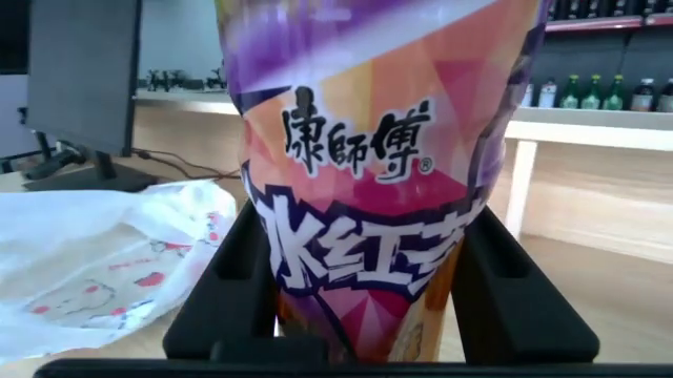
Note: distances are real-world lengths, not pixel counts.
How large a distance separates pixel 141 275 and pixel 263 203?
0.41 meters

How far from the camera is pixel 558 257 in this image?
44.5 cm

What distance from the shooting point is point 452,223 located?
0.07 m

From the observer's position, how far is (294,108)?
2.43 inches

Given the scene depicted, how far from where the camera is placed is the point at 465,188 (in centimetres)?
7.0

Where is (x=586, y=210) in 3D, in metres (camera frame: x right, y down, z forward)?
(0.328, 0.029, 0.450)

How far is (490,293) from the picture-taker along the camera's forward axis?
77 millimetres

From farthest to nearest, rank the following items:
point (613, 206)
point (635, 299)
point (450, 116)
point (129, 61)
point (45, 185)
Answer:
point (45, 185)
point (129, 61)
point (613, 206)
point (635, 299)
point (450, 116)

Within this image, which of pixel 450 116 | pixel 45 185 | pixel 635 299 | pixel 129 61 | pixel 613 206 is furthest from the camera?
pixel 45 185

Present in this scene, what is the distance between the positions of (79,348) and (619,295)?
0.52m

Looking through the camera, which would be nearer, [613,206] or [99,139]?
[613,206]

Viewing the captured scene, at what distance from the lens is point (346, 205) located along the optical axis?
0.223ft

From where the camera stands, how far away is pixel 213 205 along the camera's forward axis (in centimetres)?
49.8

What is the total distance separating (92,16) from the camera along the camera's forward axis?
590 millimetres

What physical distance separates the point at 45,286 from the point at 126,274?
0.267ft

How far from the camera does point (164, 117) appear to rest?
86.1cm

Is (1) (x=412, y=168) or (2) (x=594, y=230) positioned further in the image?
(2) (x=594, y=230)

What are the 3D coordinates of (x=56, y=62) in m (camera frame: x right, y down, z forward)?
(-0.570, -0.258, 0.705)

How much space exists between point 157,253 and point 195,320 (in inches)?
17.51

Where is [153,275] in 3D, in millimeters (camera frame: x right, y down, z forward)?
(-217, 104, 411)

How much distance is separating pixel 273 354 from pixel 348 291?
0.02 metres

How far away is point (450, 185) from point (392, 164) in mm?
13

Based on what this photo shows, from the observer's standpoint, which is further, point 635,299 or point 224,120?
point 224,120
